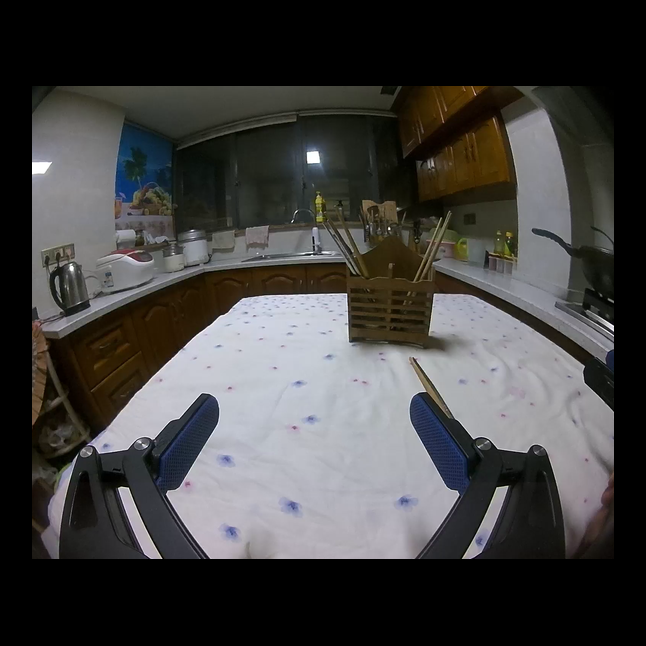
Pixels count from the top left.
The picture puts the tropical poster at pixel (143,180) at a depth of 129.9 centimeters.
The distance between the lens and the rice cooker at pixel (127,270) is 83.3 centimeters.
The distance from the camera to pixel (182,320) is 121.1 centimeters.
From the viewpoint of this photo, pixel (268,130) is 166.7 centimeters away.
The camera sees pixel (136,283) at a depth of 90.3 centimeters.
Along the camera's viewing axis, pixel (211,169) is 179.5 centimeters out.
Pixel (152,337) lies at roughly 93.7 centimeters from the camera.
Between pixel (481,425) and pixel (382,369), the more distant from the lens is pixel (382,369).
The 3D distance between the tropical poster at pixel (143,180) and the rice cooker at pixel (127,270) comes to 124.4 centimeters.
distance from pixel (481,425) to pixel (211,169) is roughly 263.0 centimeters
